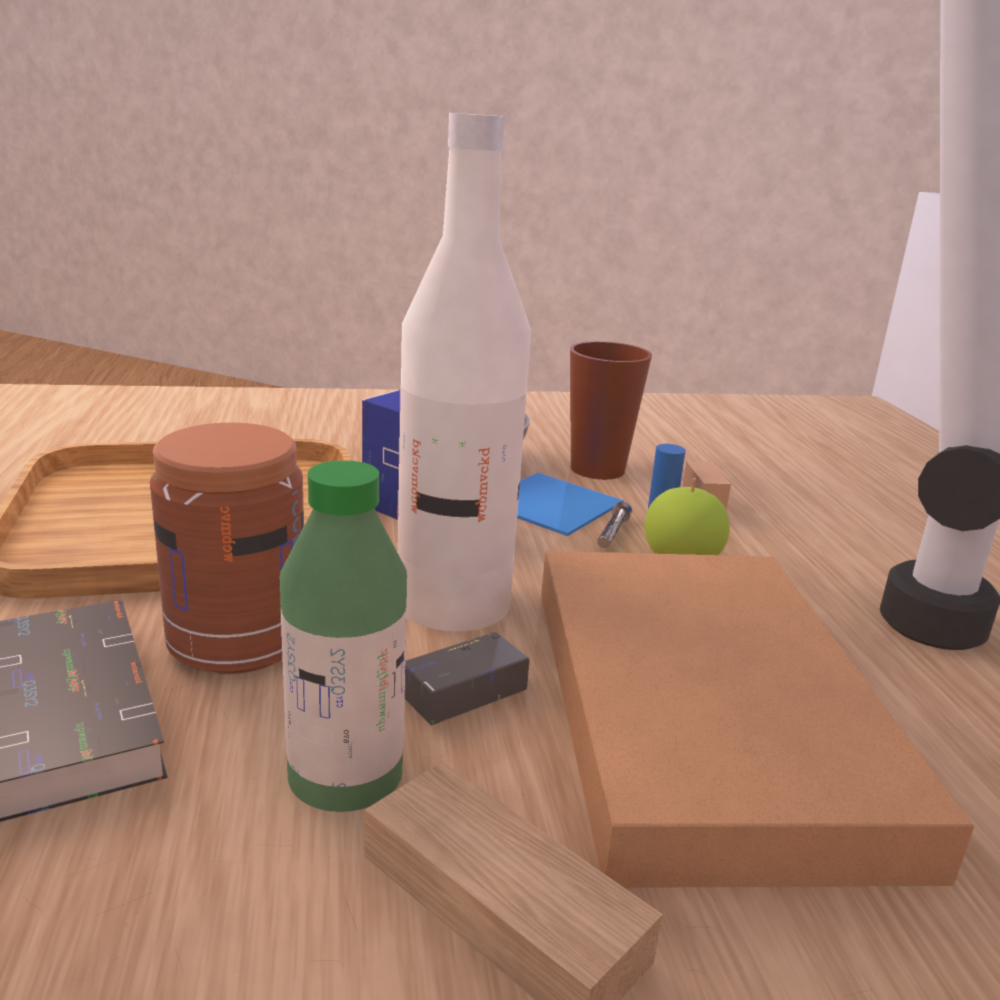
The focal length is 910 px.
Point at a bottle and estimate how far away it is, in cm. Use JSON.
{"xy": [343, 645], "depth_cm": 38.8}
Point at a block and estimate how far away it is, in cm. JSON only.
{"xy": [511, 890], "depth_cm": 35.5}
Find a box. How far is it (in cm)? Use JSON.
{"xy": [464, 677], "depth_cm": 49.1}
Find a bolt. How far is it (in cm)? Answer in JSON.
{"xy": [614, 523], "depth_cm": 71.2}
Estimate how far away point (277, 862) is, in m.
0.394
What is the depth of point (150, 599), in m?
0.588
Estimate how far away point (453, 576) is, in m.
0.560
